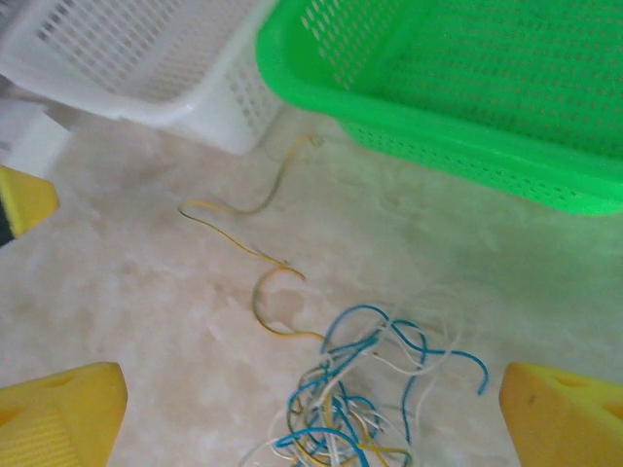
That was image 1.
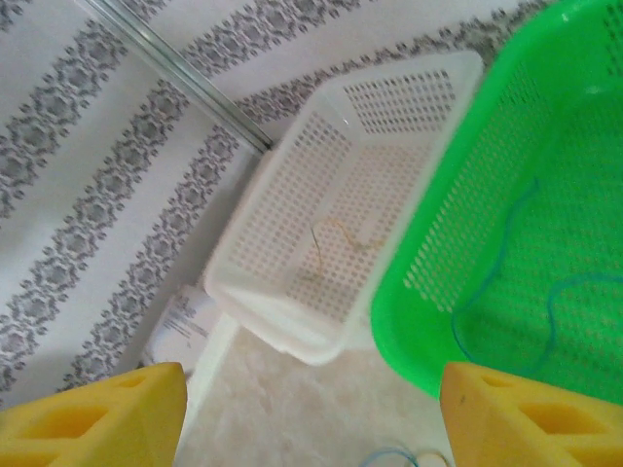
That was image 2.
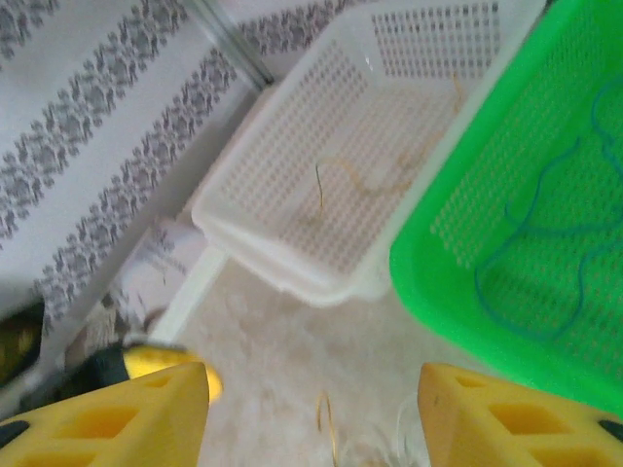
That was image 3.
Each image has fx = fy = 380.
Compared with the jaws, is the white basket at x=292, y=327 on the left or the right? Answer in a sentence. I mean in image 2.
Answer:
The answer is left.
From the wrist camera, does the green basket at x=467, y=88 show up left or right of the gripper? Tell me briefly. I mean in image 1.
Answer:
Looks like right.
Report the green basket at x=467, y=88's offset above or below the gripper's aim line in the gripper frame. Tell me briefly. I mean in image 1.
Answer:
5.0 centimeters up relative to the gripper axis.
